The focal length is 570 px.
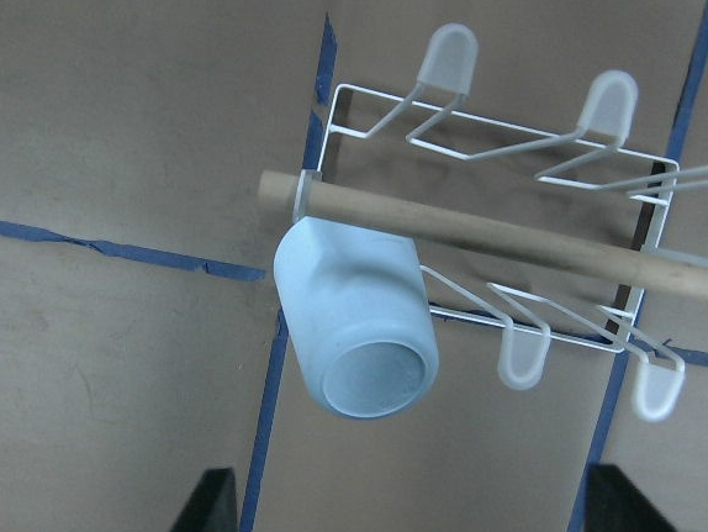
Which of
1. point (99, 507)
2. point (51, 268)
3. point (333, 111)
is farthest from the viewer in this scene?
point (99, 507)

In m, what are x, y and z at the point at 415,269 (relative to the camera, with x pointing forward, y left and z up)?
(0.267, -0.029, -0.002)

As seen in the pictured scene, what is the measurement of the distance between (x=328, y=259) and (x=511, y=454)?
244 millimetres

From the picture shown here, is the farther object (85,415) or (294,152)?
(85,415)

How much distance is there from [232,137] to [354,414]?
0.699ft

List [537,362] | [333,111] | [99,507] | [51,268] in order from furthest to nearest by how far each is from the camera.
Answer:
[99,507]
[51,268]
[333,111]
[537,362]

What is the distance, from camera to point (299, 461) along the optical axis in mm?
412

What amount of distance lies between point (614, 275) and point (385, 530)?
0.294m

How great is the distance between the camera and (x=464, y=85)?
0.723 ft

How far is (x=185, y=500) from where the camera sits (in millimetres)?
419

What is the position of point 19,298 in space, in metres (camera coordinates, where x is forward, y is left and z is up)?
(0.395, 0.228, -0.022)

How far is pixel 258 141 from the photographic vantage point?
37.6 cm

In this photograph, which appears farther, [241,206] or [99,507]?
[99,507]

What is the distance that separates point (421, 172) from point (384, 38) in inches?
3.44

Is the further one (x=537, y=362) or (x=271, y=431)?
(x=271, y=431)

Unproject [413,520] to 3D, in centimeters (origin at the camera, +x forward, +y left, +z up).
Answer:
(41.9, -4.4, -18.8)

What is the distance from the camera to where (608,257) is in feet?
0.685

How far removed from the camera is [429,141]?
37.4 centimetres

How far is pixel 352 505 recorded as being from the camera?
1.370 ft

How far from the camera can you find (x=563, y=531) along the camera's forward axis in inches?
16.52

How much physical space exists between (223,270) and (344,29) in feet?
0.580

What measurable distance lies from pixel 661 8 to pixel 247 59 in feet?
0.877

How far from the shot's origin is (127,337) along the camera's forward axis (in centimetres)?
39.9
